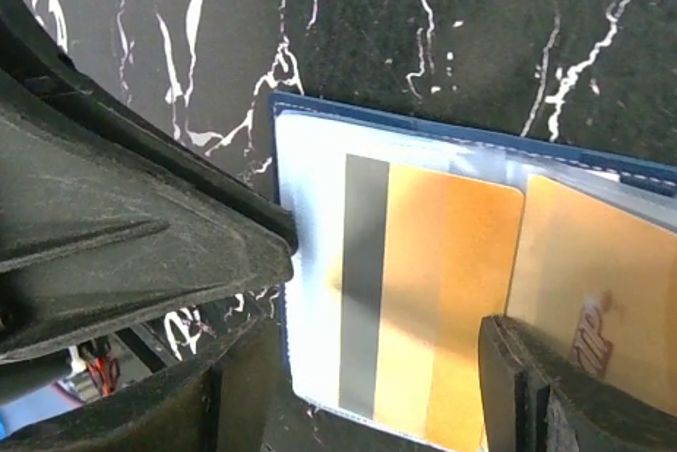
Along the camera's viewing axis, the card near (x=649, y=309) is 12 cm out.
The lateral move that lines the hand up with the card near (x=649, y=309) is 6 cm to the right.
